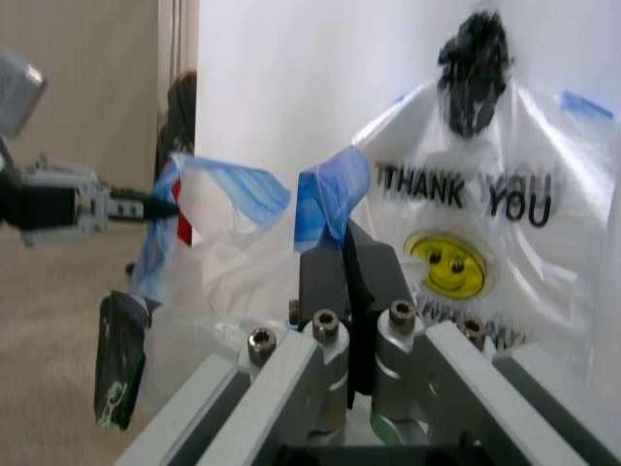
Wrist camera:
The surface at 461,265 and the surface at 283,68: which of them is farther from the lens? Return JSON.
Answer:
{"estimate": "surface at 283,68"}
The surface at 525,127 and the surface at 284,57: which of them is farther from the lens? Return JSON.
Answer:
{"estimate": "surface at 284,57"}
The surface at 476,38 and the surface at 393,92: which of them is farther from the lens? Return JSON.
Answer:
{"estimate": "surface at 393,92"}
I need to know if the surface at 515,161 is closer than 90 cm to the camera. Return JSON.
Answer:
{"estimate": true}
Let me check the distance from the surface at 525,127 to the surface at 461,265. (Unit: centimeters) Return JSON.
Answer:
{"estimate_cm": 15.2}
